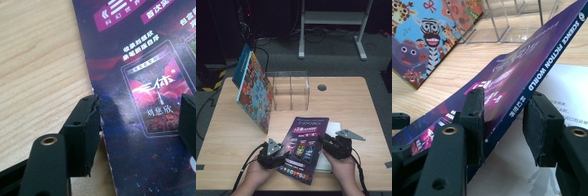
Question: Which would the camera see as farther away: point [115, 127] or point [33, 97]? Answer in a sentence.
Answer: Out of point [115, 127] and point [33, 97], the one further from the camera is point [33, 97].

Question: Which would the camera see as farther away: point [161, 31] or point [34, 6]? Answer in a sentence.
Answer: Out of point [161, 31] and point [34, 6], the one further from the camera is point [34, 6].

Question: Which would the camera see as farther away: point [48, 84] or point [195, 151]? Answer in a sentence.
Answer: Out of point [48, 84] and point [195, 151], the one further from the camera is point [48, 84].

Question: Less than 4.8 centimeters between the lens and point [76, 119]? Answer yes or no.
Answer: no

